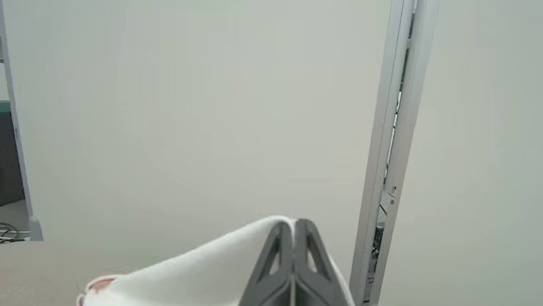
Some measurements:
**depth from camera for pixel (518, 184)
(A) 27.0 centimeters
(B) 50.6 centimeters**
B

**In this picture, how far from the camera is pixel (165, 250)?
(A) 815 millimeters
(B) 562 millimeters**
A

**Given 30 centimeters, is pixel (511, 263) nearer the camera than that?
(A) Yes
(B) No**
B

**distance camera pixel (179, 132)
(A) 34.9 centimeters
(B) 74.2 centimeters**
B

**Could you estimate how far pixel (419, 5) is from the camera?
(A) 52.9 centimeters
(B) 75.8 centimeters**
A

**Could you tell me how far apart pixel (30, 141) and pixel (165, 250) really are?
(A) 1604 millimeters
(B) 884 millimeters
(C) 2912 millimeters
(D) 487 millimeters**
D

